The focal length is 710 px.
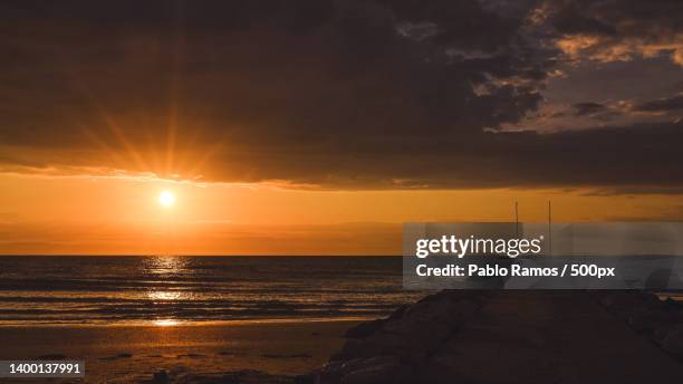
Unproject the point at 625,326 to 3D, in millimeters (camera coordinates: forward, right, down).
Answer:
(18203, 7262, 3438)

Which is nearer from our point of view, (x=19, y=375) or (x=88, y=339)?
(x=19, y=375)

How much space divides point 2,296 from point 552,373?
46840 millimetres

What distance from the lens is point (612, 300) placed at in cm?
2470

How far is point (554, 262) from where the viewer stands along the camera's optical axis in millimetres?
55312

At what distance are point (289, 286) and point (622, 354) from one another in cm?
5268

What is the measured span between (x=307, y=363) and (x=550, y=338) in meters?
5.66

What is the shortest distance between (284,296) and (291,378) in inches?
1426

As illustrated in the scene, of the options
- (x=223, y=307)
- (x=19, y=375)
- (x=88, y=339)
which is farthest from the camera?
(x=223, y=307)

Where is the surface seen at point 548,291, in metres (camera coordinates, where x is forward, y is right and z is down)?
(33.66, 9.79, 4.72)

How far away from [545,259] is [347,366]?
5254 cm

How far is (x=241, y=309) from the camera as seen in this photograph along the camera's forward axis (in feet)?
125

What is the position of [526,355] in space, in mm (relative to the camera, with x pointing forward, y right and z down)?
(12945, 3358, 2973)

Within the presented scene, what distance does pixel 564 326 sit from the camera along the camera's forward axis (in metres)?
18.0

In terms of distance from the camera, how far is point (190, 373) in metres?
15.3

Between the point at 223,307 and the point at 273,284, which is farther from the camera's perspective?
the point at 273,284

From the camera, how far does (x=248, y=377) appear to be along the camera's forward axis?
1410 centimetres

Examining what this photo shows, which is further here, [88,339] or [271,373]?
[88,339]

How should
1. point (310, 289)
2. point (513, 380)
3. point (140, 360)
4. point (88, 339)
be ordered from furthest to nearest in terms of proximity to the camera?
point (310, 289) → point (88, 339) → point (140, 360) → point (513, 380)

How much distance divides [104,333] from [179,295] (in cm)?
2897

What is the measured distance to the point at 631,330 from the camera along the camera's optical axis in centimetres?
1722

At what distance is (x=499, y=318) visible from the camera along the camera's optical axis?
804 inches

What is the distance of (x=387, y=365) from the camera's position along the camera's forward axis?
1035 cm
